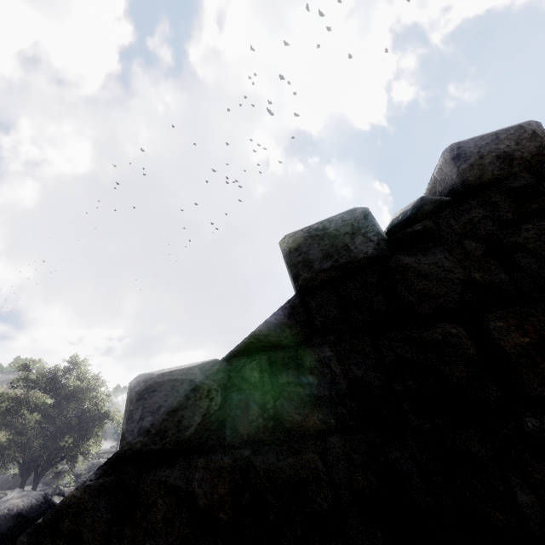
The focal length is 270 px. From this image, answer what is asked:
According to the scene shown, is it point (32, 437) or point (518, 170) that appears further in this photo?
point (32, 437)

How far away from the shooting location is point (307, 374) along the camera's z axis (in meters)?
1.51

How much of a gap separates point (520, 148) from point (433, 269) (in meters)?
1.11

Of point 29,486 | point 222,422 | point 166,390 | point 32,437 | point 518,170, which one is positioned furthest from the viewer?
point 29,486

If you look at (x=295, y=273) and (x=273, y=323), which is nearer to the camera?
(x=273, y=323)

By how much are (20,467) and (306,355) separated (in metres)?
31.9

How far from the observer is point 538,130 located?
72.3 inches

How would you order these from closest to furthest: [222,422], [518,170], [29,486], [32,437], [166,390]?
[222,422]
[166,390]
[518,170]
[32,437]
[29,486]

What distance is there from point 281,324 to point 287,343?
0.43 feet

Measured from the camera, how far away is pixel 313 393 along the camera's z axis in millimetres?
1446

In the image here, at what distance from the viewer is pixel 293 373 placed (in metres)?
1.53

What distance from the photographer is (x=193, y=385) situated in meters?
1.60

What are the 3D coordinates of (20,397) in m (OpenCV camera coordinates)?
(-18.69, 9.23, 20.17)

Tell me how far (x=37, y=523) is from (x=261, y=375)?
141 centimetres

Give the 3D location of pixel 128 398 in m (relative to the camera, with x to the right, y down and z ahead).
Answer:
(-0.89, 0.78, 1.69)

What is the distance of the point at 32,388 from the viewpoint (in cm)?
2425

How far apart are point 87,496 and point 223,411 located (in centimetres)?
84

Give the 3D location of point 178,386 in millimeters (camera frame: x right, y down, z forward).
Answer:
(-559, 675, 1618)

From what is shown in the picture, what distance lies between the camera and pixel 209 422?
1.47m

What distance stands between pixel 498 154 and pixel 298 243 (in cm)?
149

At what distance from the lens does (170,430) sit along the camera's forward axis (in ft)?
4.94

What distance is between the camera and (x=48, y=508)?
174cm

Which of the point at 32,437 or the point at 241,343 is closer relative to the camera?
the point at 241,343
